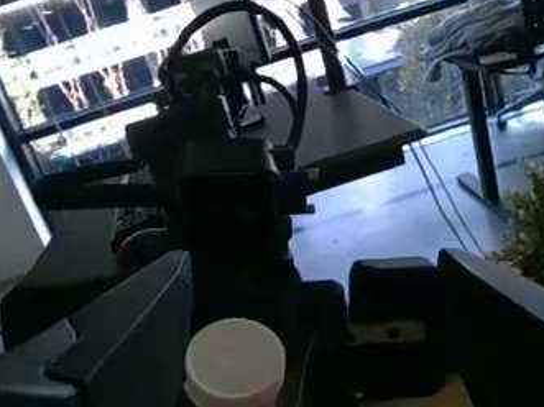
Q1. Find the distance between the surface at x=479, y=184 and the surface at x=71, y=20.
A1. 2.47 m

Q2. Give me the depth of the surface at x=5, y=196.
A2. 3.18 m

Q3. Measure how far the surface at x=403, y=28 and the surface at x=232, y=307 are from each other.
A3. 3.43 m

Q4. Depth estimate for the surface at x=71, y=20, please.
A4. 3.05 m

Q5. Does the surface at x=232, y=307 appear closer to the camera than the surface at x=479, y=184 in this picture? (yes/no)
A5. yes

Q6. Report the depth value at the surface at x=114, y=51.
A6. 3.15 m

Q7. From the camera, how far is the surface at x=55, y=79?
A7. 3.17 m

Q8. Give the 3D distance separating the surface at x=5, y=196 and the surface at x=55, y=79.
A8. 0.76 m

